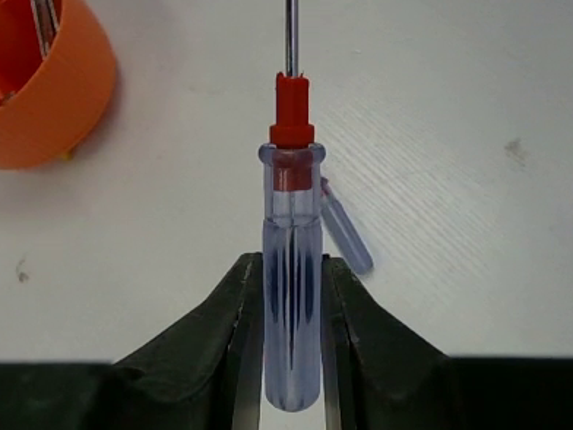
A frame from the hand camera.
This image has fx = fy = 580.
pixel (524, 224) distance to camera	36 centimetres
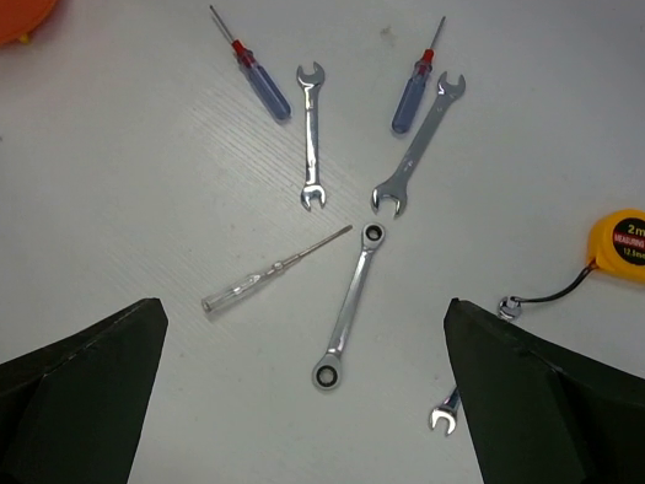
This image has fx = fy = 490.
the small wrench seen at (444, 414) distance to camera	37 centimetres
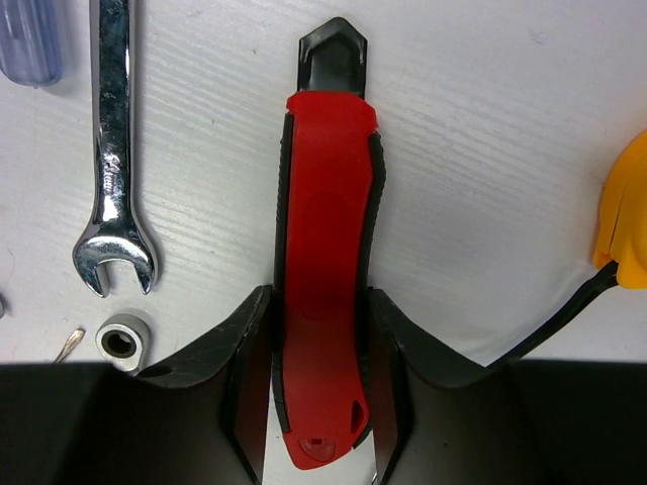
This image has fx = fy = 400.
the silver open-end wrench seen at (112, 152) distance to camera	13 centimetres
